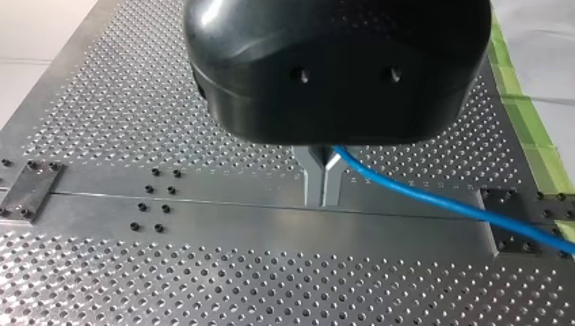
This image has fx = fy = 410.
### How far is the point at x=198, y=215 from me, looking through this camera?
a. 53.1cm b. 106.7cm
a. 53.1cm

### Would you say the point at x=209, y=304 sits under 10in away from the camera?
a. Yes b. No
b. No

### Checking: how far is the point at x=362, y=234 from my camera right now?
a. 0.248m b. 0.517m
b. 0.517m

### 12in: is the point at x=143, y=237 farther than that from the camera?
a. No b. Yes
b. Yes

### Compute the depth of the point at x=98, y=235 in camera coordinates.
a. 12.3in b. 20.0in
b. 20.0in

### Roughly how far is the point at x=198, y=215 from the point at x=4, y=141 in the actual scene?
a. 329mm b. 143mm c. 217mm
a. 329mm

